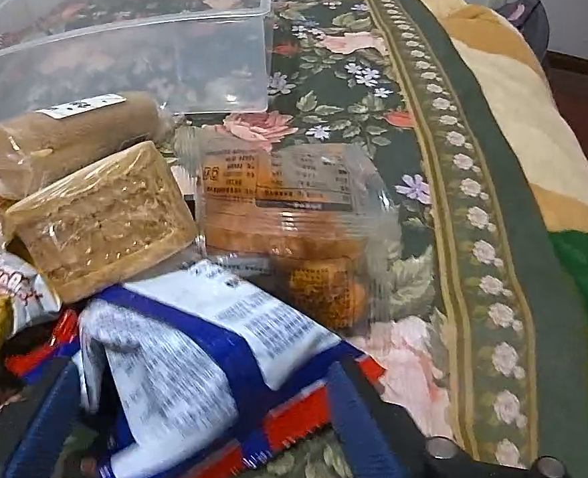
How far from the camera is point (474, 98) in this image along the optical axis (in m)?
0.248

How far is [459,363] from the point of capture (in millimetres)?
141

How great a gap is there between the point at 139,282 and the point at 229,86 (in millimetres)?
150

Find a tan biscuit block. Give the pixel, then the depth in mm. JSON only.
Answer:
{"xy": [107, 227], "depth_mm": 120}

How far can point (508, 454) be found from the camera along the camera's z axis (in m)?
0.116

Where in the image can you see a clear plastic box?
(107, 40)

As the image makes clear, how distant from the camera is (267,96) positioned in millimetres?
241

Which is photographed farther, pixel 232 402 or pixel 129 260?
pixel 129 260

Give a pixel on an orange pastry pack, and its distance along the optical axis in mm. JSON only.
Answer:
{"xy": [294, 221], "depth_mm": 139}

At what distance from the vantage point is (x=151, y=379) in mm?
98

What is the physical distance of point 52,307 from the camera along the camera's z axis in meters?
0.148

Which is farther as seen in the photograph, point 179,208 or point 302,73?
point 302,73

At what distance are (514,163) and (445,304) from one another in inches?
4.19

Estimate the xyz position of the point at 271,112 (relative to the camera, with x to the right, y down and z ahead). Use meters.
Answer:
(-0.011, -0.078, 0.248)

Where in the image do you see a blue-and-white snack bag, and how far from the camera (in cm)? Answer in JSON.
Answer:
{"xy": [187, 355], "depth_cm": 9.8}

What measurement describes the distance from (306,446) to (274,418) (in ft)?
0.067

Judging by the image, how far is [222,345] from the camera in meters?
0.100

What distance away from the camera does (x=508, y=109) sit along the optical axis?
251 mm

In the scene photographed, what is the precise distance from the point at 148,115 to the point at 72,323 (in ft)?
0.409

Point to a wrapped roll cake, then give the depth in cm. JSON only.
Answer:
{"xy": [73, 134], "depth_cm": 15.5}

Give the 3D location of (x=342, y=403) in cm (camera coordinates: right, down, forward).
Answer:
(1.3, 4.0, 9.6)

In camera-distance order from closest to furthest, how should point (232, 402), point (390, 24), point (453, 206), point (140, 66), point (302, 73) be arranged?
point (232, 402), point (453, 206), point (140, 66), point (302, 73), point (390, 24)
